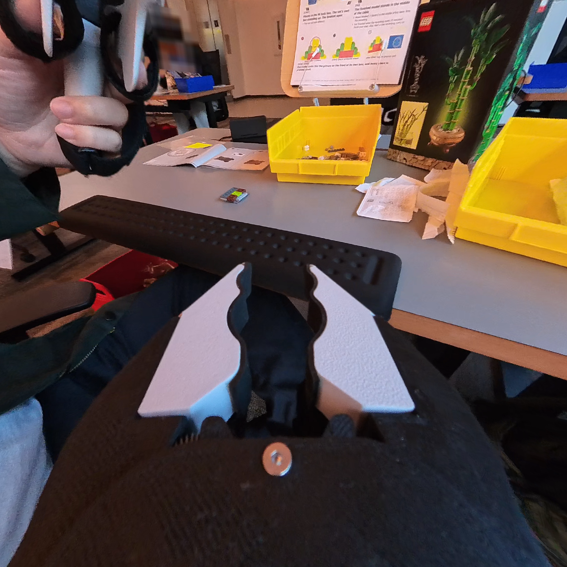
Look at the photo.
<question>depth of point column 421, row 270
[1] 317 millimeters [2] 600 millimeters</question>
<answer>1</answer>
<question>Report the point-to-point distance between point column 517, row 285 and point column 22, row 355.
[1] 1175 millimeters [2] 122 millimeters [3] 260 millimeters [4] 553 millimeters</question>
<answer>4</answer>
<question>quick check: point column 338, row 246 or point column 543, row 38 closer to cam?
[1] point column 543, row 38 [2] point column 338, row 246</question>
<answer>2</answer>
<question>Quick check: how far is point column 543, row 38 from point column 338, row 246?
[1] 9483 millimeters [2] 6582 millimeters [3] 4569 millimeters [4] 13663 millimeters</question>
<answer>3</answer>
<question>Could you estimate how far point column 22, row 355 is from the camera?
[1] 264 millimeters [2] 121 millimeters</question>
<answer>1</answer>
